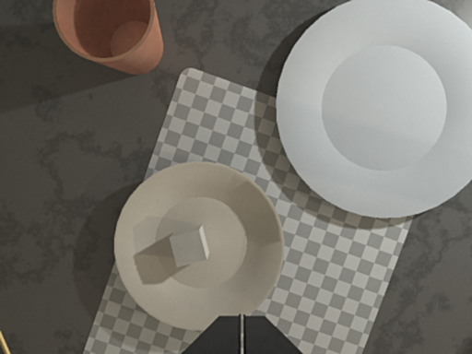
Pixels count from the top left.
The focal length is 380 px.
The remaining forward travel before the fingers are even with the surface at (x=61, y=191) is 29.6 centimetres.
The remaining forward travel before the fingers are even with the block located at (x=189, y=246) is 26.3 centimetres.
The remaining forward travel before the fingers are even with the plate located at (x=228, y=235) is 29.4 centimetres.
The remaining forward travel before the fingers are even with the cup located at (x=112, y=32) is 28.6 centimetres.
The remaining forward travel before the fingers are even with the plate located at (x=380, y=106) is 29.1 centimetres.
The remaining forward travel before the fingers are even with the surface at (x=383, y=190) is 28.7 centimetres.
